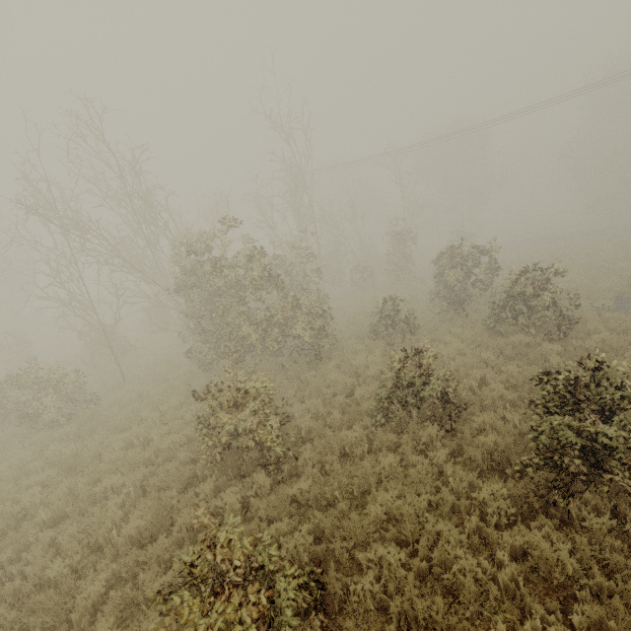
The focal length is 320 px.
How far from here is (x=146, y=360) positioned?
18.7 m

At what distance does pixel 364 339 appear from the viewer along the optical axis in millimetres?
14203

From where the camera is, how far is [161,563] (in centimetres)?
580

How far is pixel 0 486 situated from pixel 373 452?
10488 mm

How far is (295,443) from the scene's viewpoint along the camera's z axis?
8742 millimetres

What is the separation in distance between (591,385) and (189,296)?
1282 cm

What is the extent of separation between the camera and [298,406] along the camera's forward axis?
9703mm

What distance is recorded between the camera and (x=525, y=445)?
6320 mm

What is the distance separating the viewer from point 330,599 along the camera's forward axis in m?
4.75

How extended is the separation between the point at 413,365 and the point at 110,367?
1817cm

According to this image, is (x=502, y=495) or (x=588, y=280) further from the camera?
(x=588, y=280)

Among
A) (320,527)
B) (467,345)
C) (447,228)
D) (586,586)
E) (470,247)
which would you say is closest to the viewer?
(586,586)

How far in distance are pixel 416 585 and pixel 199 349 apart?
11278mm

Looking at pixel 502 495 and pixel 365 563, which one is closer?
pixel 365 563

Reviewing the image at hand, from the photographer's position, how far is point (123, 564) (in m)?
6.08

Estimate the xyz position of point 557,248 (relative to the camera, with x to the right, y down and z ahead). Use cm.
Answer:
(1948, -536, 2539)

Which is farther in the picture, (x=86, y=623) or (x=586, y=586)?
(x=86, y=623)

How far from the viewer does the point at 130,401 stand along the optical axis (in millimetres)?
13219

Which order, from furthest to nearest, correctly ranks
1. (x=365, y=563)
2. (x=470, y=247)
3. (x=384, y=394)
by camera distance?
1. (x=470, y=247)
2. (x=384, y=394)
3. (x=365, y=563)

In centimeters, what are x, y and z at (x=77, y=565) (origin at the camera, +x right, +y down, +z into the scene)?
(-471, 494, 623)
